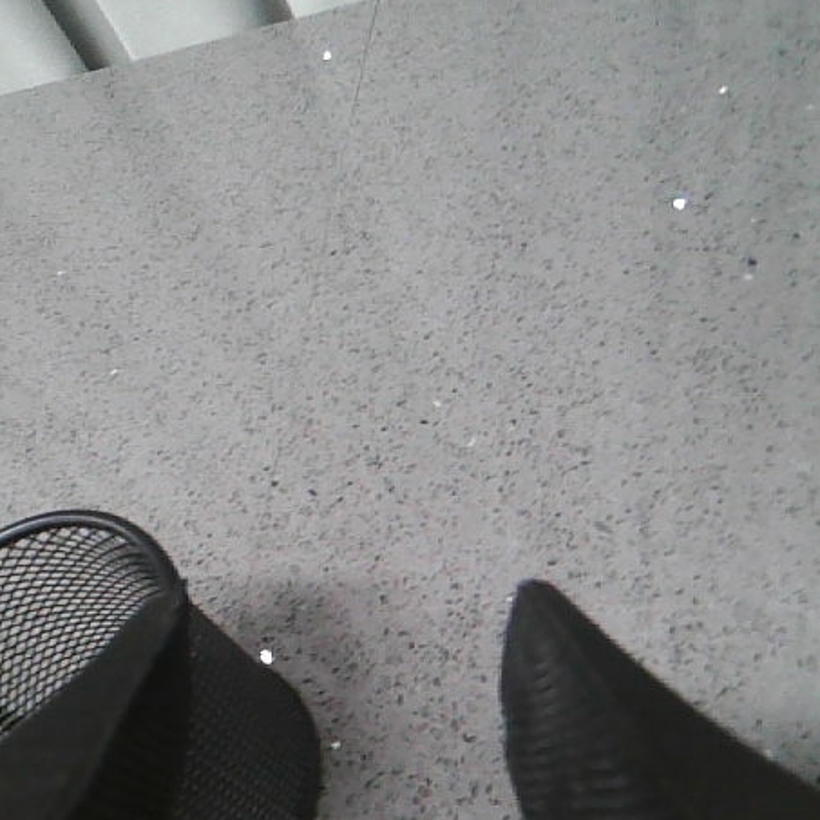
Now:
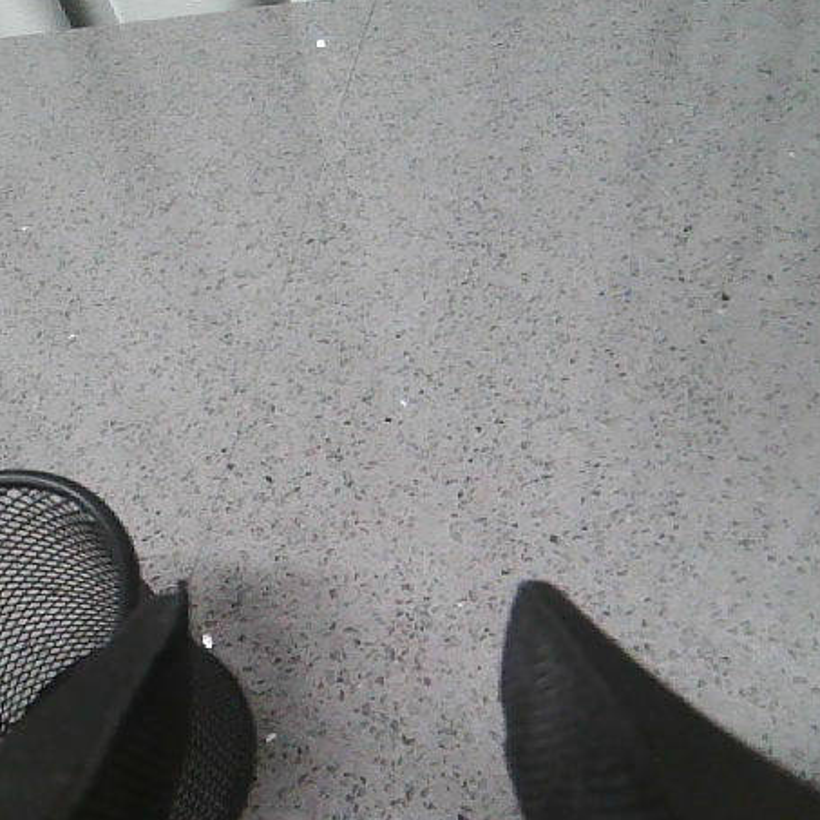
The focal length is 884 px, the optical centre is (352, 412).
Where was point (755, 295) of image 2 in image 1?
[783, 257]
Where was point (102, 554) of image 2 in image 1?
[153, 583]
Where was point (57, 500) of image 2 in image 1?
[104, 535]
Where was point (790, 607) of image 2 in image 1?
out of view
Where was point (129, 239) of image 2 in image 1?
[159, 271]
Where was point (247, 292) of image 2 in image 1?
[276, 310]
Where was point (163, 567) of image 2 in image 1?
[219, 588]
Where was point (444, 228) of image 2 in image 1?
[463, 225]
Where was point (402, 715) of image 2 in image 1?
[461, 714]
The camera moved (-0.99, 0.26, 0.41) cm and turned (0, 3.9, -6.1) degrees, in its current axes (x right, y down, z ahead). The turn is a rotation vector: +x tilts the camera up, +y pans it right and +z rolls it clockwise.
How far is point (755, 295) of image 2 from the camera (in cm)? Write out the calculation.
Same point in image 1: (783, 257)
Lens distortion: small
Without the rotation = (783, 257) rotated by (0, -3.9, 6.1) degrees = (724, 304)
Shift in x = 724 - 755 = -31 px
Pixels from centre = 724 - 352 = 372 px
Depth = (focal length * move right - pixels from centre * move ahead) / shift = (884 * (-0.99) - 372 * 0.41) / (-31) = (-875.16 - 152.52) / (-31) = -1027.68 / (-31) = 33.2 cm
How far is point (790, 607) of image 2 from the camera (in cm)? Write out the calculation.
Same point in image 1: out of view, so can't triangulate
Depth by eye ≈ 25.6 cm
